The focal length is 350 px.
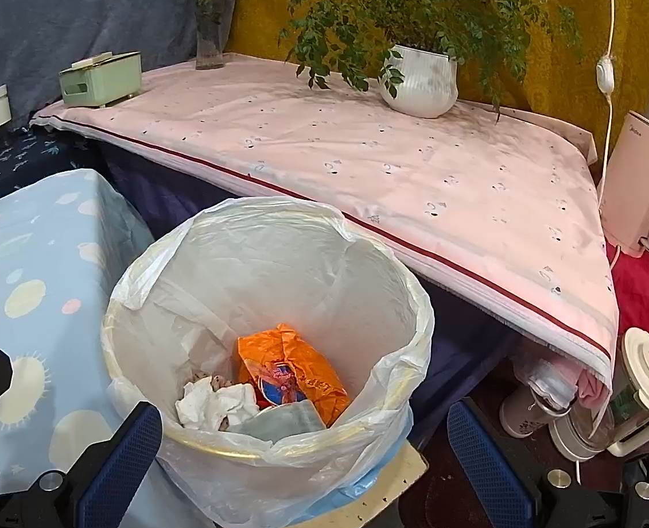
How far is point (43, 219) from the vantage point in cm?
35.9

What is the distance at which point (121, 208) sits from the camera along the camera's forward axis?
56.0 cm

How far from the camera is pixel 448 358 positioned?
0.562 meters

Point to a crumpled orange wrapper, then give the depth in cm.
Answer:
(298, 369), 40.0 cm

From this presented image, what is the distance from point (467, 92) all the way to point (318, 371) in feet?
2.551

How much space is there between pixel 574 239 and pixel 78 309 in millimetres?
536

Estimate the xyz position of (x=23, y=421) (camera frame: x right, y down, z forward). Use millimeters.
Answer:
(-214, 104, 165)

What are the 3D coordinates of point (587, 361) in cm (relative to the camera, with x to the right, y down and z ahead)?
(22.1, 7.2, 22.8)

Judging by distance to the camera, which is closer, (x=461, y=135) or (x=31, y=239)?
(x=31, y=239)

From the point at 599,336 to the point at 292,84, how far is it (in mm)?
789

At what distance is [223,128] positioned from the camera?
1.569 feet

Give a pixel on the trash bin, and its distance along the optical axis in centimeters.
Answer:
[269, 357], 41.3 centimeters

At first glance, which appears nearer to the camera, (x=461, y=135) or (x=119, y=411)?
(x=119, y=411)

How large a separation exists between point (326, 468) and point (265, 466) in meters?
0.046

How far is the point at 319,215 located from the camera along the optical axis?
13.57 inches

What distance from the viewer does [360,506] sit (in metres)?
0.355

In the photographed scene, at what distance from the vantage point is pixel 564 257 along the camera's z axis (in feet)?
1.047

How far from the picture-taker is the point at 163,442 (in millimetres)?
170

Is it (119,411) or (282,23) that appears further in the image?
(282,23)
